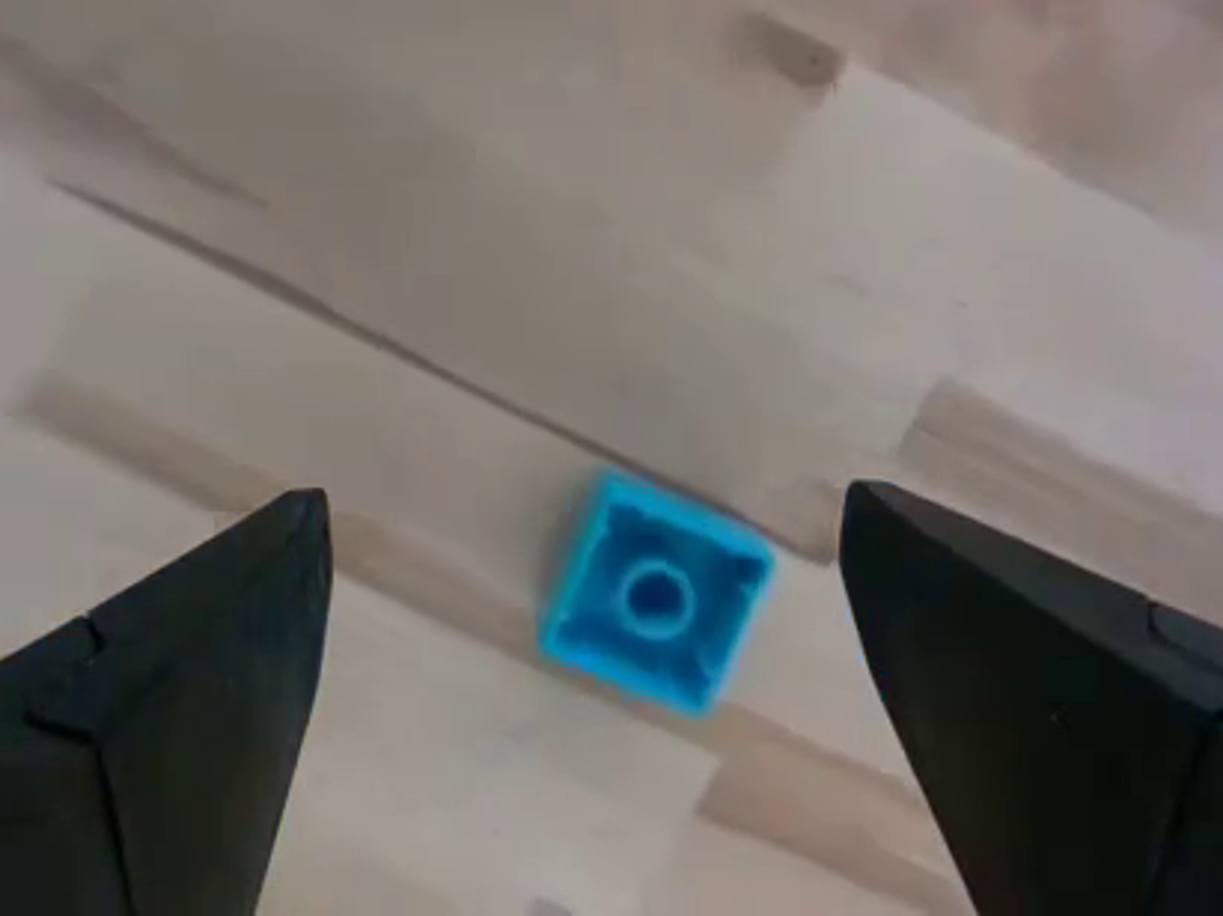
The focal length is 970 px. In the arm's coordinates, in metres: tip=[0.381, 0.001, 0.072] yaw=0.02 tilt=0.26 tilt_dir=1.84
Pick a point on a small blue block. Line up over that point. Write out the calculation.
Small blue block: pixel (656, 593)
Where the gripper would land: (600, 427)
Error right in the picture ≈ 0.009 m
Error up in the picture ≈ -0.026 m
Picture right, in the arm's axes = (cos(yaw), sin(yaw)) = (cos(0.02), sin(0.02)) = (1.000, 0.020)
Picture up, in the arm's axes = (-sin(yaw), cos(yaw)) = (-0.020, 1.000)
Move = error right · picture right + error up · picture up = 0.009 · (1.000, 0.020) + (-0.026) · (-0.020, 1.000) = (0.010, -0.026) m
Goal = tip + move = (0.381, 0.001) + (0.010, -0.026) = (0.391, -0.025) m
Length of the move = √(0.010² + (-0.026)²) = 0.028 m
Lined up before the move (within 0.02 m)? 0.028 ≥ 0.02, so no
